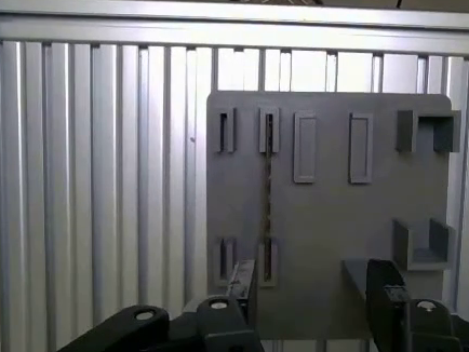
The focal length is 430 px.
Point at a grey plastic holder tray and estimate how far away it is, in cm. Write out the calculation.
Pixel: (360, 160)
Opposite edges: (333, 94), (333, 338)
Span in the image = 338 − 94 = 244 px
True span ≈ 21.4 cm
Depth = focal length × true span ÷ span in the image = 430 × 21.4 ÷ 244 = 37.7 cm
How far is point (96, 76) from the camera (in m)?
0.36
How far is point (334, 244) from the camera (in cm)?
36.6
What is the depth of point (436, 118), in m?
0.34
